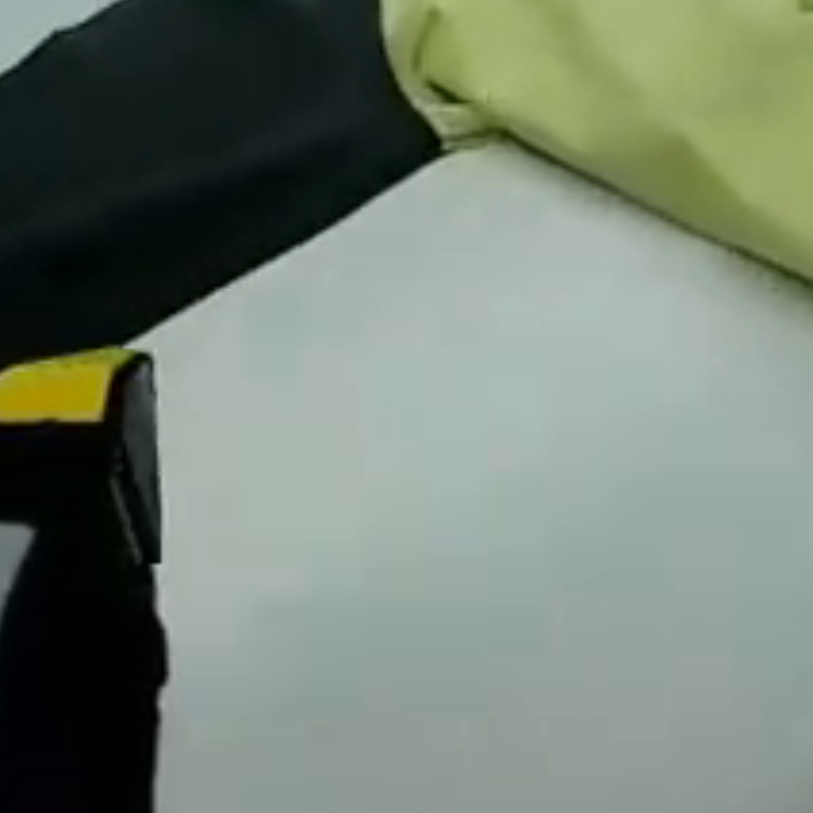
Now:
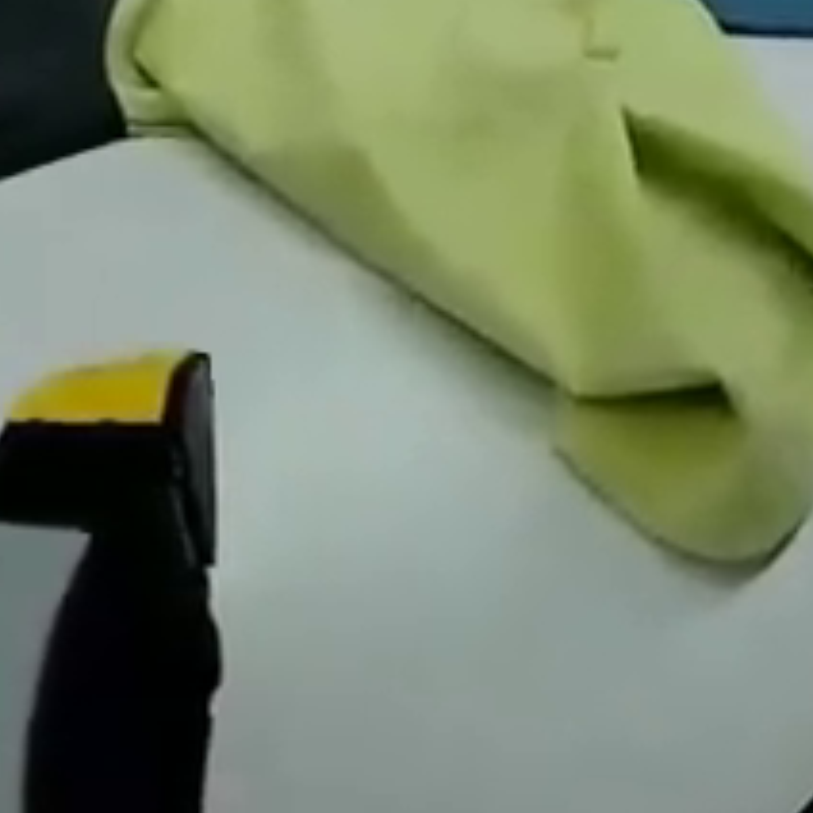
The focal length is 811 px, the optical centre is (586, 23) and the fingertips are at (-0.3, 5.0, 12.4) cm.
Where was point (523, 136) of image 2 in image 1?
[792, 97]
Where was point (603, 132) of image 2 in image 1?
out of view
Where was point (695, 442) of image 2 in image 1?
out of view
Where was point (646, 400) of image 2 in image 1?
out of view
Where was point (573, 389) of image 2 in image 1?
out of view
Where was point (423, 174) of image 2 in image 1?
[735, 149]
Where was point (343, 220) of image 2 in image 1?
[684, 205]
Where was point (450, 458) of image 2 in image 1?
[797, 389]
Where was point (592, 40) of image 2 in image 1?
out of view
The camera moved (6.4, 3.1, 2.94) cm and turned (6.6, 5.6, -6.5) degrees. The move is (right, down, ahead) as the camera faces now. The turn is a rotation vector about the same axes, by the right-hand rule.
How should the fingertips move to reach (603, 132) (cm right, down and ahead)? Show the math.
Same point in image 1: out of view, so can't triangulate
Depth ≈ 25.1 cm
Right of the camera = (x - centre x) × depth / focal length = (603 - 586) × 25.1 / 811 = 0.5 cm
Down from the camera = (y - centre y) × depth / focal length = (132 - 23) × 25.1 / 811 = 3.4 cm
From the fingertips = (right, down, depth) - fingertips = (0.5, 3.4, 25.1) - (-0.3, 5.0, 12.4) = (0.8, -1.6, 12.7) cm
Is that point where the fingertips would close? no
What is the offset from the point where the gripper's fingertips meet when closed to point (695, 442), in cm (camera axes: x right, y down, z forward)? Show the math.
Same point in image 1: out of view, so can't triangulate
Depth ≈ 17.7 cm
Right of the camera ≈ 2.6 cm
Down from the camera ≈ 10.2 cm
From the fingertips = (right, down, depth) - fingertips = (2.6, 10.2, 17.7) - (-0.3, 5.0, 12.4) = (2.9, 5.2, 5.3) cm
Is that point where the fingertips would close? no
